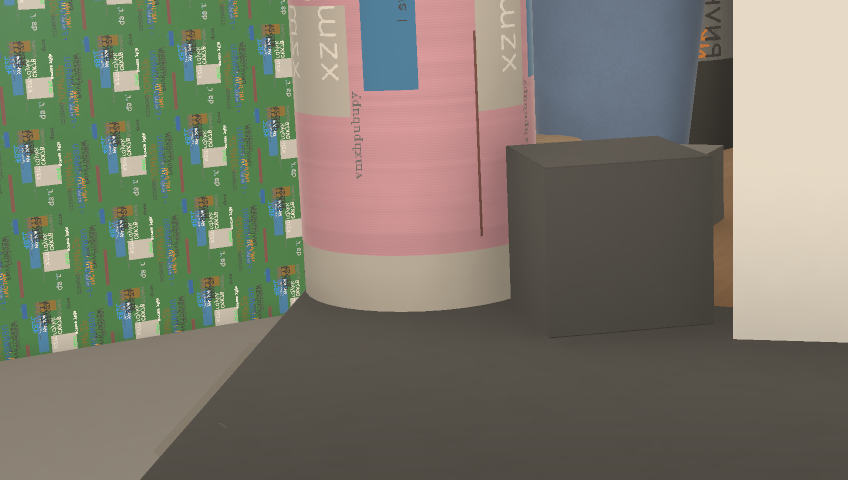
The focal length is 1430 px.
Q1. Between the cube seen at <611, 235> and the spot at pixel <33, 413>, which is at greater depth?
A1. spot at pixel <33, 413>

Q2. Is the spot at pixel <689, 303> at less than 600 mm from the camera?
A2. yes

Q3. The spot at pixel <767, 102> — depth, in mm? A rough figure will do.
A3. 323

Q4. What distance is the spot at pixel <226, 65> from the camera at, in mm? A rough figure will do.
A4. 3979

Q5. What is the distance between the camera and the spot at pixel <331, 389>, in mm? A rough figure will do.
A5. 311

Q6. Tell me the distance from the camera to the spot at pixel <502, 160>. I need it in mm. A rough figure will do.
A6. 375

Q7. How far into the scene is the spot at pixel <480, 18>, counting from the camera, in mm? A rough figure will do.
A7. 364

